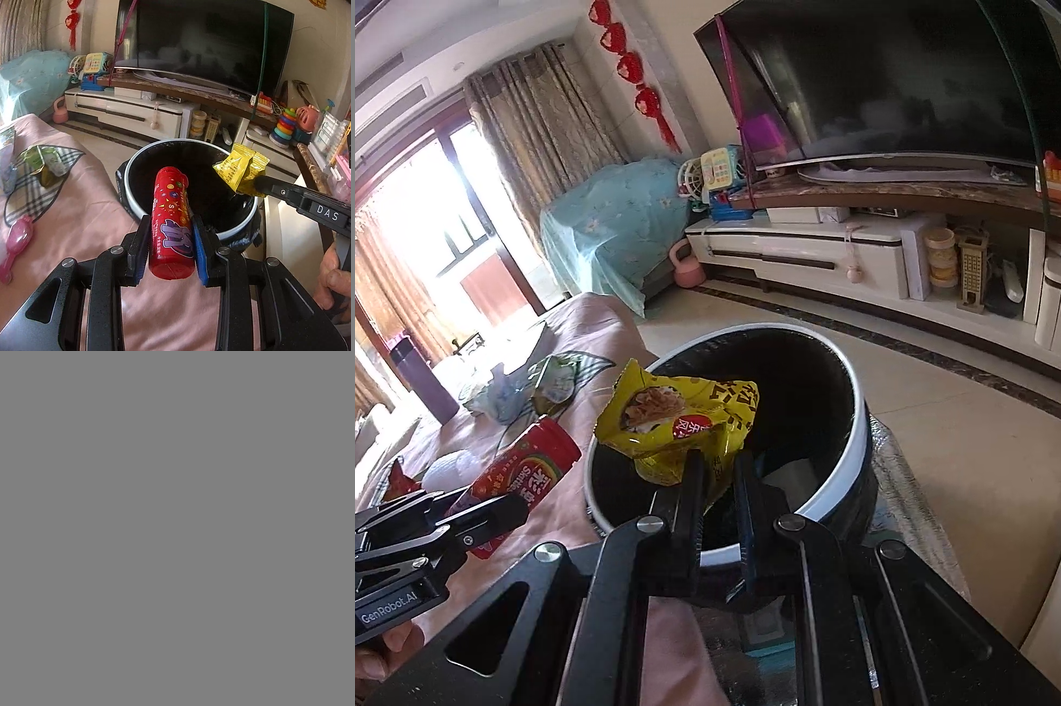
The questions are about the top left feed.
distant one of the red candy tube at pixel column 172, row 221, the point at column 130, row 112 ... The point at column 130, row 112.
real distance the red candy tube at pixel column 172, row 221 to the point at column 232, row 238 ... 121 mm.
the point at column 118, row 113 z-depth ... 1117 mm.
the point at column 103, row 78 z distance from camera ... 1013 mm.
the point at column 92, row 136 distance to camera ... 1206 mm.
